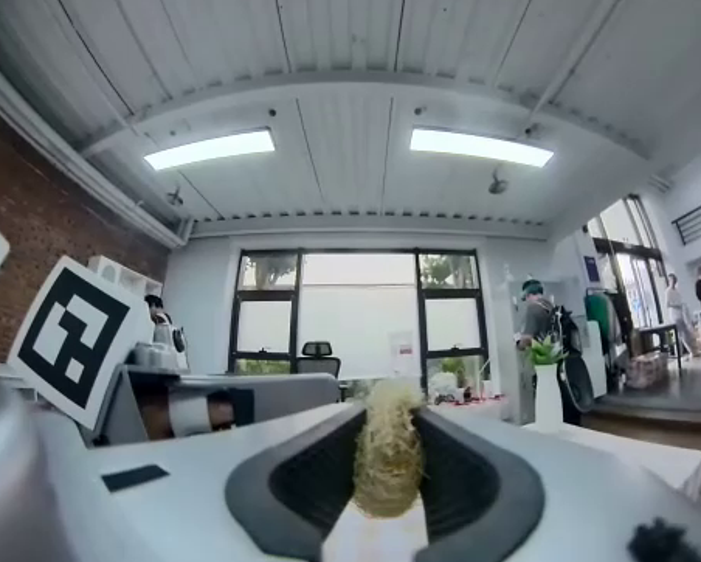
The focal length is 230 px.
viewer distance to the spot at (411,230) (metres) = 3.02
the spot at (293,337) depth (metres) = 3.09
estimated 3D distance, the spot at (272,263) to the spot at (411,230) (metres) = 2.06
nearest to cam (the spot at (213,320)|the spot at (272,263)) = spot at (213,320)
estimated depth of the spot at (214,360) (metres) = 2.82
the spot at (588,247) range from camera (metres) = 2.87
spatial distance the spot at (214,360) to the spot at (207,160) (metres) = 2.35
